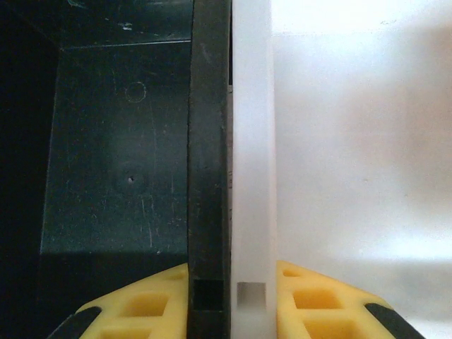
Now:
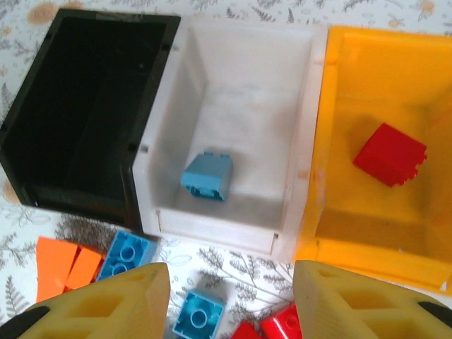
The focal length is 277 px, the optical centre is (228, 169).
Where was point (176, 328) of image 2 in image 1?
out of view
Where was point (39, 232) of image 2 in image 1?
out of view
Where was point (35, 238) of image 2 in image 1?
out of view
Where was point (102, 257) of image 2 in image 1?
out of view
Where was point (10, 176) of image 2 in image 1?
out of view
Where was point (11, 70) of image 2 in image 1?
out of view
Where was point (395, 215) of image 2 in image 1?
out of view
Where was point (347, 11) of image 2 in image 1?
out of view
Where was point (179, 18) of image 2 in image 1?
out of view
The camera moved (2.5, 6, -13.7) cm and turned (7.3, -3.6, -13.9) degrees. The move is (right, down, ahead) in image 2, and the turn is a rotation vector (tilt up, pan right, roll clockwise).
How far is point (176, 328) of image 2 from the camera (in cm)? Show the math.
In image 1: out of view, so can't triangulate
Depth by eye: about 20.9 cm
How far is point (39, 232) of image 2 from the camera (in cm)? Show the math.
In image 1: out of view, so can't triangulate
Depth by eye: about 26.9 cm
